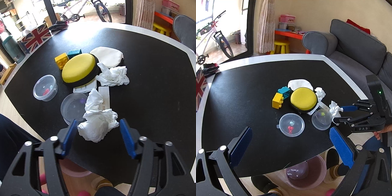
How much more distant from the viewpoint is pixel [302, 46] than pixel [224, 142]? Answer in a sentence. Pixel [302, 46] is 130.8 cm farther back.
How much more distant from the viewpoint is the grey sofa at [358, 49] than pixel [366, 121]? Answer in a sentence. The grey sofa at [358, 49] is 65.6 cm farther back.
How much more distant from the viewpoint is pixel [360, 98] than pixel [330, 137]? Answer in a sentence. Pixel [360, 98] is 26.7 cm farther back.
